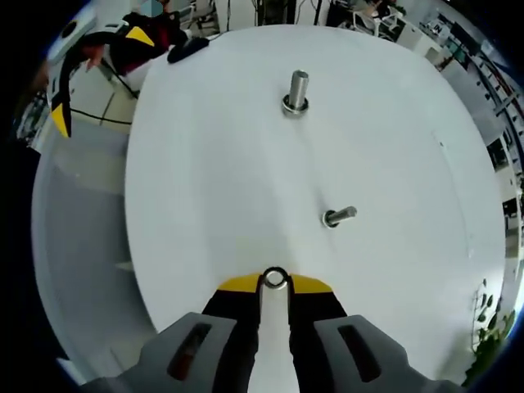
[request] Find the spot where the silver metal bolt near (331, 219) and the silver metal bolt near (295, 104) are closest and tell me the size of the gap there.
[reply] About 4.9 inches.
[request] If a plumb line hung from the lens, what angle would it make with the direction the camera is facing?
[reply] About 14°.
